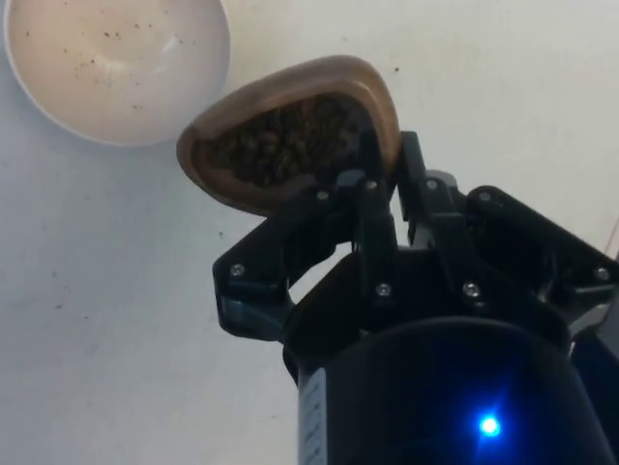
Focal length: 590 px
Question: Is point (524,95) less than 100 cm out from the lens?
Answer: yes

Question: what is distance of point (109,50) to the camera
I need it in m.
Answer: ~0.372 m

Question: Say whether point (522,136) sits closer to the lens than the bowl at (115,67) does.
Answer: no

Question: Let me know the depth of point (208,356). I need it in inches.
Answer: ~21.5 in

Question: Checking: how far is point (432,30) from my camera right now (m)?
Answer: ~0.421 m

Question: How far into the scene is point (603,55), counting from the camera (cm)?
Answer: ~46.6 cm

